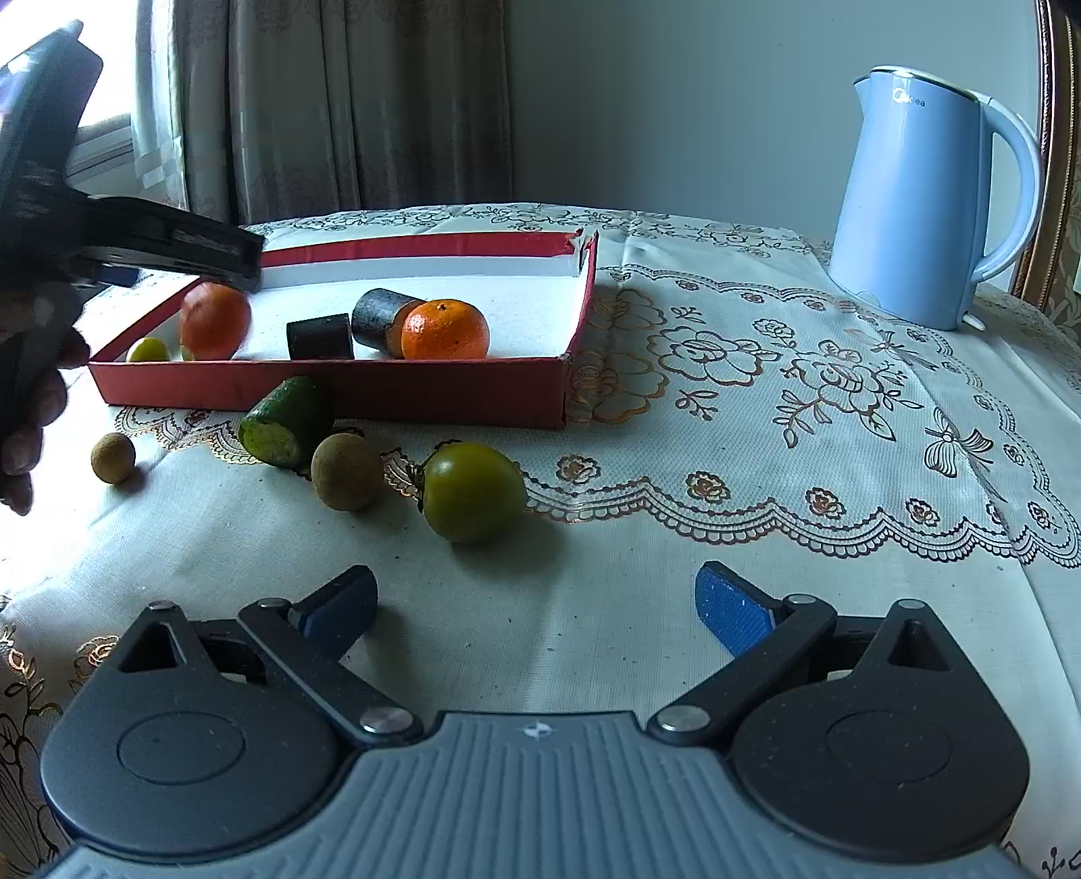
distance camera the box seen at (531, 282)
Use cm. about 34.7cm
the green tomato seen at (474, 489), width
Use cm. about 3.3cm
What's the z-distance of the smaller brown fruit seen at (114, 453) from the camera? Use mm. about 185mm
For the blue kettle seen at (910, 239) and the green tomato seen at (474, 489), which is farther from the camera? the blue kettle
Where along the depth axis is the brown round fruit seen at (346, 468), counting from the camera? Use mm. about 171mm
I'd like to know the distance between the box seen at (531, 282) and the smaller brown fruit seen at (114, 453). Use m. about 0.287m
